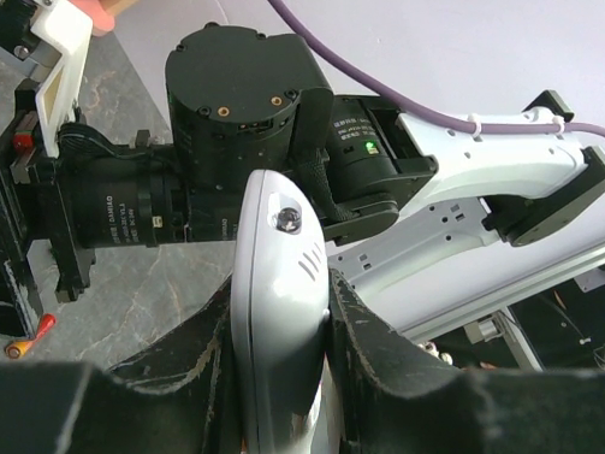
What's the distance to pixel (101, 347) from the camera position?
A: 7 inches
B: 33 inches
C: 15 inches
C
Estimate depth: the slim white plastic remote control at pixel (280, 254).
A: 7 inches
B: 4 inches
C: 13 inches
B
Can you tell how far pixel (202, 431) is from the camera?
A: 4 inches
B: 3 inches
B
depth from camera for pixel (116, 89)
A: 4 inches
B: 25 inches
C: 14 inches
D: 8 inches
B
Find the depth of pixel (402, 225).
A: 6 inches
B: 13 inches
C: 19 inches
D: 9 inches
C
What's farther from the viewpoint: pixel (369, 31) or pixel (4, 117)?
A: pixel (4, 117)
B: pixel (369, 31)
B
